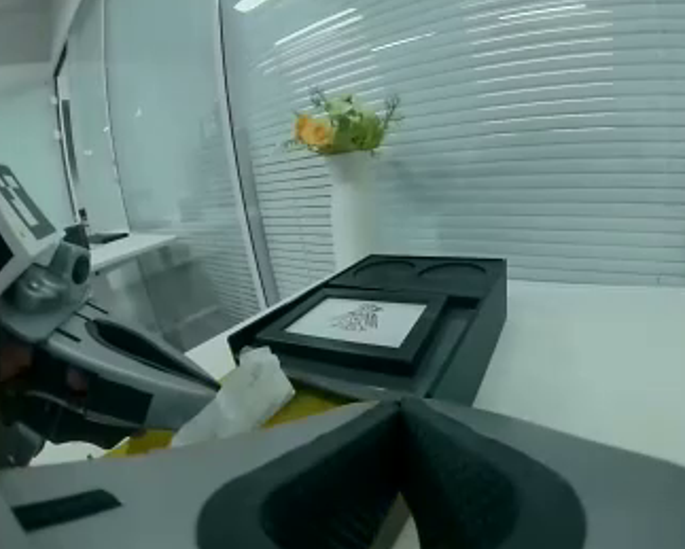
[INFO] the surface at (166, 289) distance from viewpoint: 1.485m.
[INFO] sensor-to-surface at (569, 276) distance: 0.431m.
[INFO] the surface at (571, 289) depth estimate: 0.402m.
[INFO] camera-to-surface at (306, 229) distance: 0.766m.
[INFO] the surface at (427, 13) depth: 0.418m.
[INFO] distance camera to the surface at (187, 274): 1.273m.
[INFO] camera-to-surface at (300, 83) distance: 0.627m.
